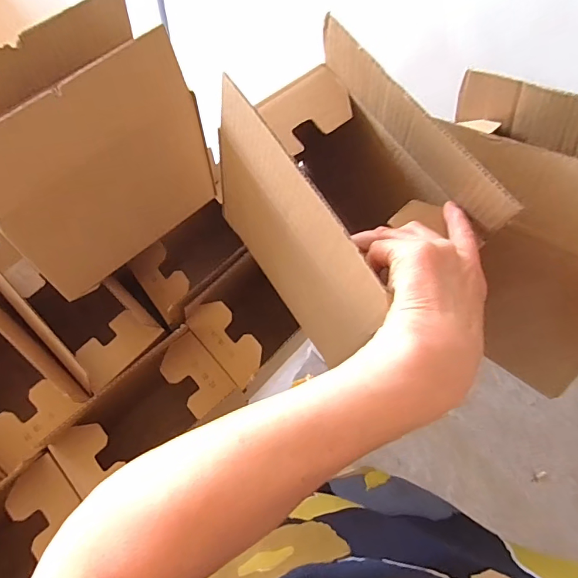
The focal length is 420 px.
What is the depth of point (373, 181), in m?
0.340
